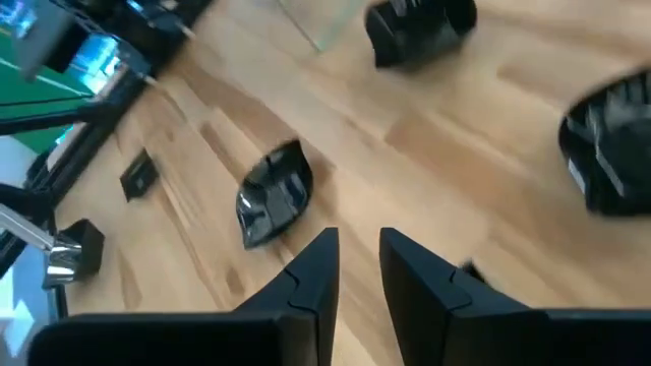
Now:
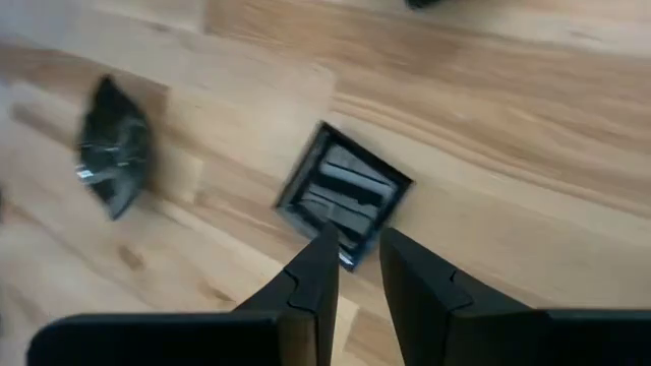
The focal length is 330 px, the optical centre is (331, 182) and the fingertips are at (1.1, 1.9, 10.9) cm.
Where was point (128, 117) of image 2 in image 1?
[294, 172]
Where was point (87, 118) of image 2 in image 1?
[266, 163]
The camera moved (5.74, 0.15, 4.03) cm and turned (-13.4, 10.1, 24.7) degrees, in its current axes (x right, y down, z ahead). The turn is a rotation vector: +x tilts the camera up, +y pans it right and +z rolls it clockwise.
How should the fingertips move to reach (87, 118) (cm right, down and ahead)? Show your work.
In image 1: (266, 163)
Lens distortion: small
Without the rotation = (266, 163) rotated by (13.4, -10.1, -24.7) degrees = (182, 127)
Disparity in x = 182 - 87 = 95 px
Pixels from centre = 182 - 331 = -149 px
Depth = (focal length × move right - pixels from centre × move ahead) / disparity = (330 × 5.74 - (-149) × 4.03) / 95 = (1894.2 - (-600.47)) / 95 = 2494.67 / 95 = 26.3 cm
Right of the camera ≈ -19.8 cm
Down from the camera ≈ -5.2 cm
Offset = (right, down, depth) - fingertips = (-19.8, -5.2, 26.3) - (1.1, 1.9, 10.9) = (-20.9, -7.1, 15.4) cm
Between the fingers? no
